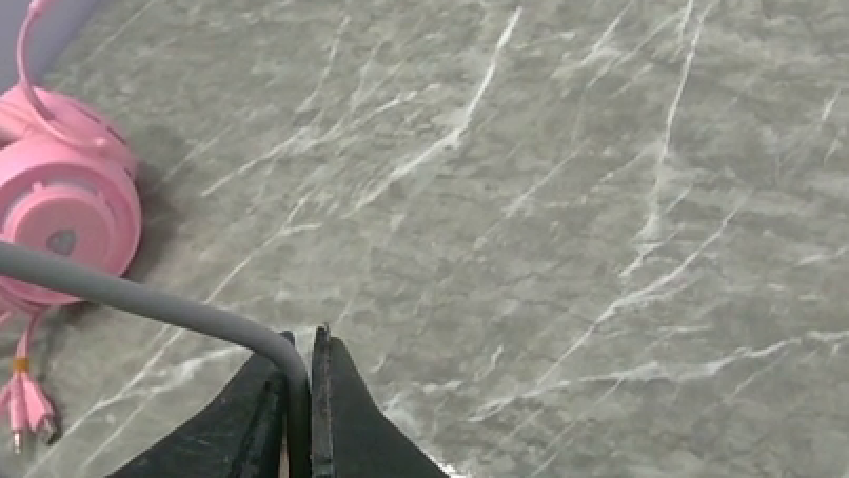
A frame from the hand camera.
How should the gripper move laterally to back off from the pink ear cup seen at (9, 121): to the right or to the left?
1: right
2: left
1
Would the pink headphones seen at (47, 186) have to move left to line up with the gripper?
1: Yes
2: No
2
Would the gripper's fingertips be short of the pink ear cup seen at (9, 121) after a 100 millimeters push forward?
1: No
2: Yes
2
